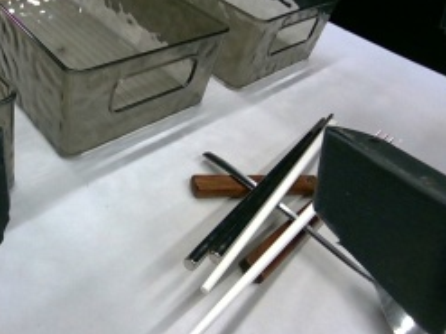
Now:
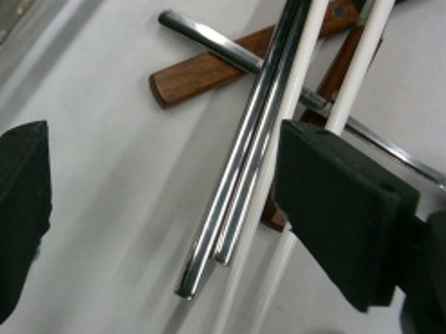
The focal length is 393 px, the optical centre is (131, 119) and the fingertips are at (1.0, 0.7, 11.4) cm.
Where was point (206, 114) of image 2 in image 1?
[221, 208]
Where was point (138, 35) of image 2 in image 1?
[189, 161]
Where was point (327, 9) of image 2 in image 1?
[301, 177]
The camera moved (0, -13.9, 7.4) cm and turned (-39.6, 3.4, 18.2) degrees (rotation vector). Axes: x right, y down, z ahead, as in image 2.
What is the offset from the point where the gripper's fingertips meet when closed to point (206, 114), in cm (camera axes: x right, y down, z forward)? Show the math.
In image 1: (221, 208)
Lens distortion: small
Corrected for the turn = (221, 208) rotated by (39.6, -3.4, -18.2) degrees = (183, -109)
Parallax in y = -109 - 114 = -223 px
Pixels from centre = -109 - 119 = -228 px
Depth = (focal length · move down - pixels from centre · move ahead) / parallax = (393 · (-13.9) - (-228) · 7.4) / (-223) = (-5462.7 - (-1687.2)) / (-223) = -3775.5 / (-223) = 16.9 cm
Right of the camera = (x - centre x) · depth / focal length = (206 - 131) · 16.9 / 393 = 3.2 cm
Down from the camera = (y - centre y) · depth / focal length = (114 - 119) · 16.9 / 393 = -0.2 cm
Offset = (right, down, depth) - fingertips = (3.2, -0.2, 16.9) - (1.0, 0.7, 11.4) = (2.2, -0.9, 5.5) cm
Between the fingers? no
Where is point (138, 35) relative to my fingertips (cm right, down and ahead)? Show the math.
In image 1: (189, 161)
Lens distortion: small
Corrected for the turn = (189, 161) rotated by (39.6, -3.4, -18.2) degrees = (136, -158)
Parallax in y = -158 - 35 = -193 px
Pixels from centre = -158 - 119 = -277 px
Depth = (focal length · move down - pixels from centre · move ahead) / parallax = (393 · (-13.9) - (-277) · 7.4) / (-193) = (-5462.7 - (-2049.8)) / (-193) = -3412.9 / (-193) = 17.7 cm
Right of the camera = (x - centre x) · depth / focal length = (138 - 131) · 17.7 / 393 = 0.3 cm
Down from the camera = (y - centre y) · depth / focal length = (35 - 119) · 17.7 / 393 = -3.8 cm
Offset = (right, down, depth) - fingertips = (0.3, -3.8, 17.7) - (1.0, 0.7, 11.4) = (-0.7, -4.5, 6.3) cm
Between the fingers? no
